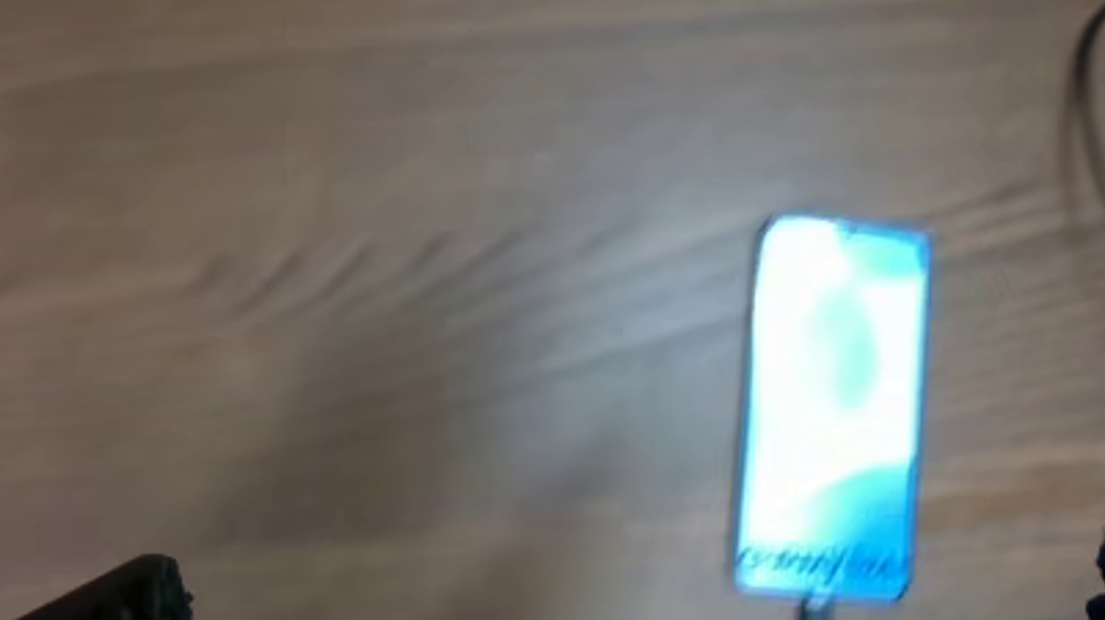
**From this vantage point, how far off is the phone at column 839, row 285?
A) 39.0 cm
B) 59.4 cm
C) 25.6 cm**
A)

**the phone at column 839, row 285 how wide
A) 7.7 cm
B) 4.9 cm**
A)

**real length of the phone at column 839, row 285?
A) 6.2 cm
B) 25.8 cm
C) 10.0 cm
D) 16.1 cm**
D)

